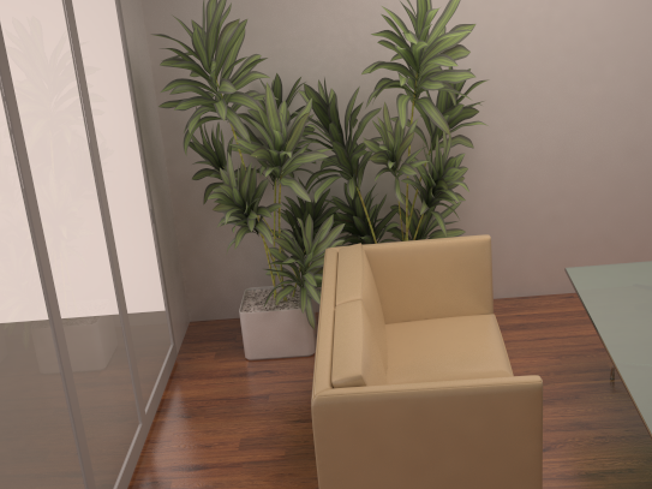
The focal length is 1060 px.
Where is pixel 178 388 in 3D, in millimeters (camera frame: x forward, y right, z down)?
(6017, -851, 828)

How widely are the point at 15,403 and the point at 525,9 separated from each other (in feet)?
13.1

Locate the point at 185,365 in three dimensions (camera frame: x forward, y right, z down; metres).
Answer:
(6.32, -0.85, 0.73)

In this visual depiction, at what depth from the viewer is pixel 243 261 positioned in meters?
6.85

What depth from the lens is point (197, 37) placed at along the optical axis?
5.59m

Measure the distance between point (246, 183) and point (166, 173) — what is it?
961mm

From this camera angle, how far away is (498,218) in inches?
264

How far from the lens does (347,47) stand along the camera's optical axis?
6.41 meters

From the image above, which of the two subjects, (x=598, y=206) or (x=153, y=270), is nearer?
(x=153, y=270)

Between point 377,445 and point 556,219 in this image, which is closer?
point 377,445

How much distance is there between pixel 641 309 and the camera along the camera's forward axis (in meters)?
5.09

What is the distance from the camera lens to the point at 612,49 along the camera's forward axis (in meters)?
6.38

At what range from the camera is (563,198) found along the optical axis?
667 cm

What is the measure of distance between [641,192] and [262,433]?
2.85 meters

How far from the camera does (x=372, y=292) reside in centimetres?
509

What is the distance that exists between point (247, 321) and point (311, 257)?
1.89ft

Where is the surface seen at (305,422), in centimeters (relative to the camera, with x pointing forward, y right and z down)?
(549, -11, 93)

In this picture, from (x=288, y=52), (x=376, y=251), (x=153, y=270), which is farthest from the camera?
(x=288, y=52)

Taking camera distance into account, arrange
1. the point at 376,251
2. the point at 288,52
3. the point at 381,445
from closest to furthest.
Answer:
1. the point at 381,445
2. the point at 376,251
3. the point at 288,52

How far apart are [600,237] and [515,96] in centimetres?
104

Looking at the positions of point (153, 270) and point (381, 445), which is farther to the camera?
point (153, 270)

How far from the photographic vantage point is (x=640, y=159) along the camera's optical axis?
21.6 feet

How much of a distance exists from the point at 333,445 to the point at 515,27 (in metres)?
3.24
